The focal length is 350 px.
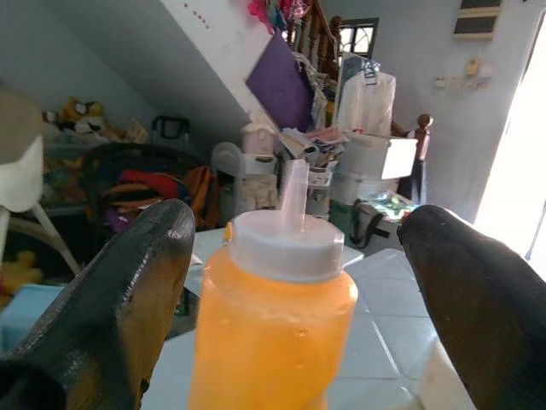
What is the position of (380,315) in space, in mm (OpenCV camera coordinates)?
(122, 128, 391)

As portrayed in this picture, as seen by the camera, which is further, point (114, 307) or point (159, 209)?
point (159, 209)

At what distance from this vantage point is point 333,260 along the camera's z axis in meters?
0.084

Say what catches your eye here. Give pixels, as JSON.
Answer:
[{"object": "orange squeeze bottle", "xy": [271, 329]}]

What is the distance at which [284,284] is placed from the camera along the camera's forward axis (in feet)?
0.276

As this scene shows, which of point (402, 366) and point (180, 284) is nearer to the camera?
point (180, 284)

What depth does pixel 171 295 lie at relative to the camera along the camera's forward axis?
0.084 metres

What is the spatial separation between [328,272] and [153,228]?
43 millimetres

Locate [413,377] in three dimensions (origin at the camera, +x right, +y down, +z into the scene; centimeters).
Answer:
(12.4, 15.4, 30.3)

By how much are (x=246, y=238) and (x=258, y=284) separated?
12mm

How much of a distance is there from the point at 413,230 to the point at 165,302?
0.067 metres

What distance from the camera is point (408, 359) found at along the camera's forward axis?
0.324 m

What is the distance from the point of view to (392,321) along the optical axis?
38.2 centimetres

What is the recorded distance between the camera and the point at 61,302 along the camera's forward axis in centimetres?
6.0

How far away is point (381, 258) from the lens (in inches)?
23.15

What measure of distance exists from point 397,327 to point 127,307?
1.210ft

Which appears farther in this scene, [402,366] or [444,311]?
[402,366]

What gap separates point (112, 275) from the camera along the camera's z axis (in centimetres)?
6.4
